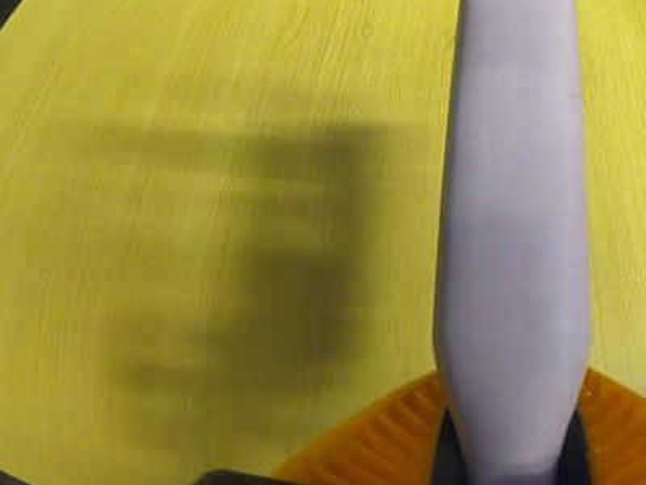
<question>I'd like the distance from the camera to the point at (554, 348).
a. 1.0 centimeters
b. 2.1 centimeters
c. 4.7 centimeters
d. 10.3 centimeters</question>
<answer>d</answer>
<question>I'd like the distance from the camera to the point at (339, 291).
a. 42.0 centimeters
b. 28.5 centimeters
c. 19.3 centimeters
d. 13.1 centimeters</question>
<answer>b</answer>
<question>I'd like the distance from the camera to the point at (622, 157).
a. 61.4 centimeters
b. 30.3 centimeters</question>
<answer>b</answer>
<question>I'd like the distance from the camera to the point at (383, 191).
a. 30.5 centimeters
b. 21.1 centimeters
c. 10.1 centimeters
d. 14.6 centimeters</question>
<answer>a</answer>
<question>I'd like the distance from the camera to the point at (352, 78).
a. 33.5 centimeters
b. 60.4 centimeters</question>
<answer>a</answer>
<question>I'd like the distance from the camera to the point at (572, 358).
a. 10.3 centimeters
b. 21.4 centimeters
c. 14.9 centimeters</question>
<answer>a</answer>
